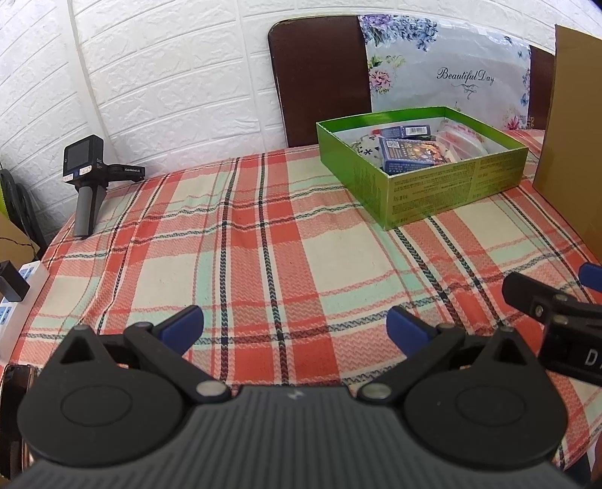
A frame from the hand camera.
Input: Is distance camera to the shallow rectangular green cardboard box near 421,176 smaller than 70 cm?
(A) Yes
(B) No
Output: A
Input: Give me the depth of the dark blue printed packet near 412,154.
(A) 19.8 cm
(B) 12.7 cm
(C) 30.8 cm
(D) 47.9 cm
Output: C
Input: What is the depth value of the barcode near 418,131?
(A) 26.2 cm
(B) 18.6 cm
(C) 37.0 cm
(D) 52.1 cm
Output: C
Input: How far does the camera sit from the grey grip near 88,180?
(A) 39.8 cm
(B) 9.5 cm
(C) 81.6 cm
(D) 19.5 cm
Output: A
Input: how far apart the grey grip near 88,180 and the surface at 208,69
(A) 58.4 cm
(B) 15.4 cm
(C) 30.0 cm
Output: C
Input: Would you say the surface at 332,40 or the table near 263,263 is farther from the camera?
(A) the table near 263,263
(B) the surface at 332,40
Output: B
Input: From where this photo was taken, how far away is the surface at 68,175?
(A) 37.7 cm
(B) 67.0 cm
(C) 119.2 cm
Output: A
